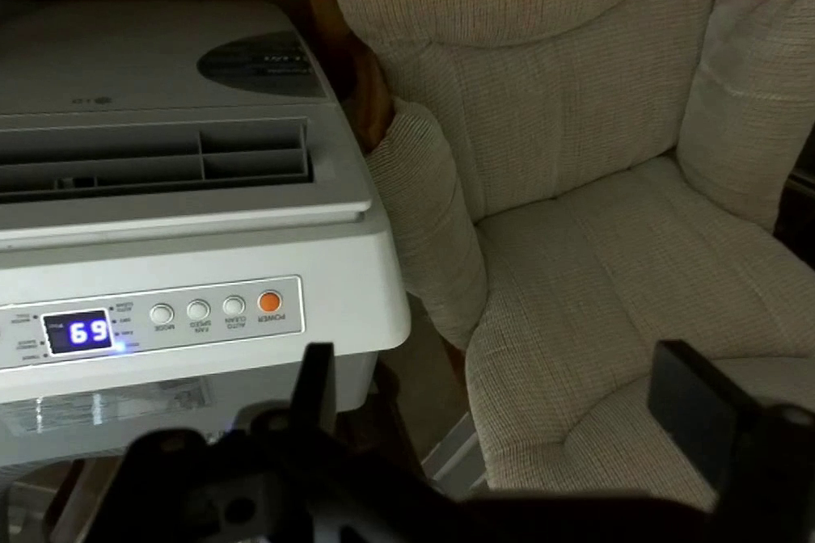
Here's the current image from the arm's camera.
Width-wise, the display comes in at 29 millimeters.
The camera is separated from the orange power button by 447 millimeters.
